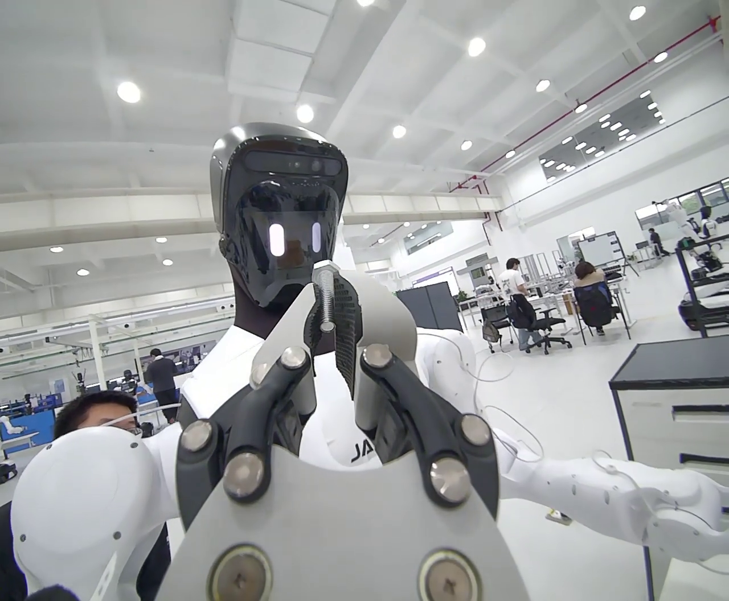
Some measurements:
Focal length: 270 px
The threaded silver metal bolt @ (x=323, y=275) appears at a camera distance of thirteen centimetres.
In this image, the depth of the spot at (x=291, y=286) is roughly thirty-seven centimetres.
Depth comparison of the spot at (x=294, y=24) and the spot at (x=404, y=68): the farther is the spot at (x=404, y=68).
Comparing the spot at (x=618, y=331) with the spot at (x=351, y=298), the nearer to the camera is the spot at (x=351, y=298).
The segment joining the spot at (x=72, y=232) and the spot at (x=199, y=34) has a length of three hundred twenty-two centimetres.
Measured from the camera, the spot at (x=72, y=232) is three hundred seventy-six centimetres away.
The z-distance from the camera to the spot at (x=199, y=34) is two hundred sixty-six centimetres.
